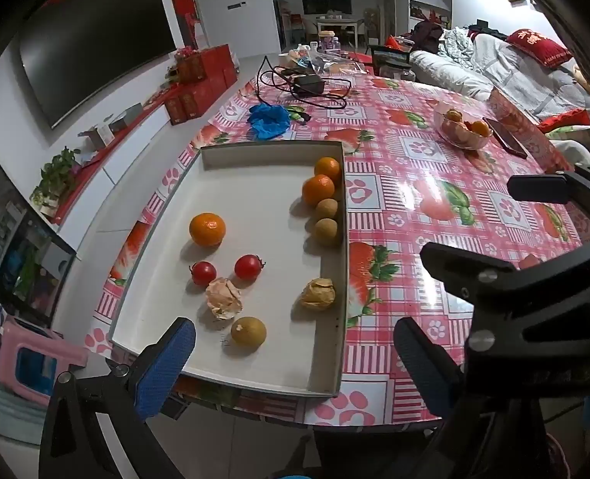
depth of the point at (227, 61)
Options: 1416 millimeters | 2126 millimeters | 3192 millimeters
2126 millimeters
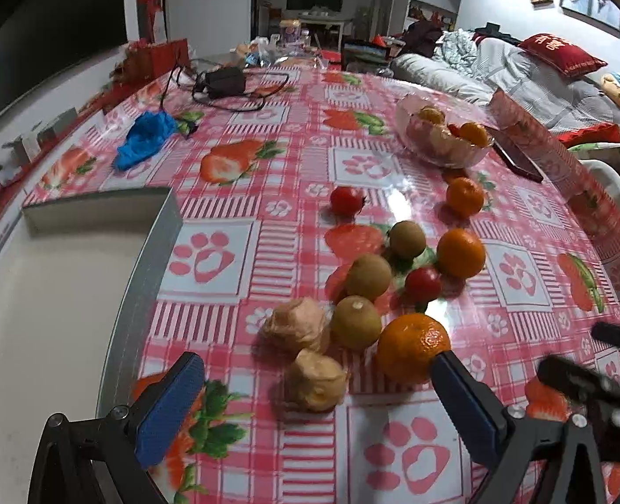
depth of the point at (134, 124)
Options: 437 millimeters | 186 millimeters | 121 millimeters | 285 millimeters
285 millimeters
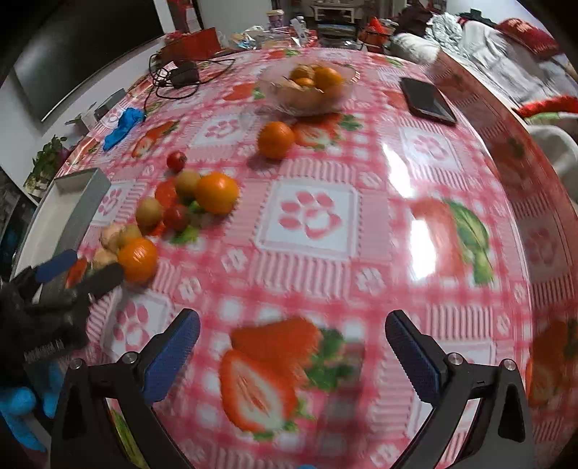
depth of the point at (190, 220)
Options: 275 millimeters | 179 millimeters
179 millimeters
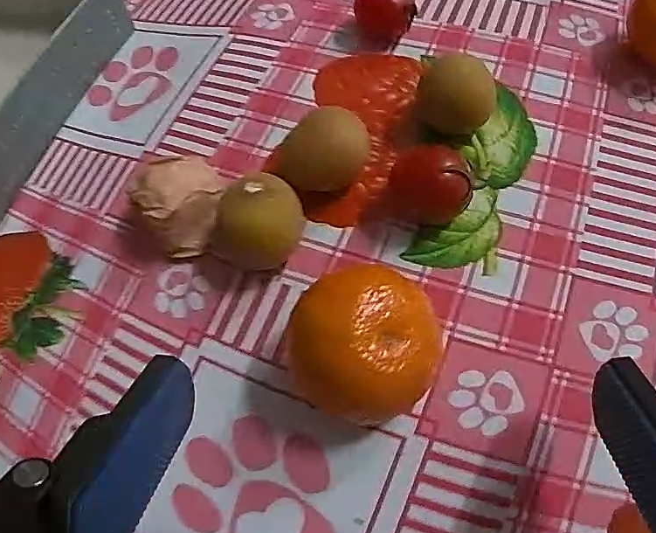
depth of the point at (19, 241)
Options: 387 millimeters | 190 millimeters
190 millimeters
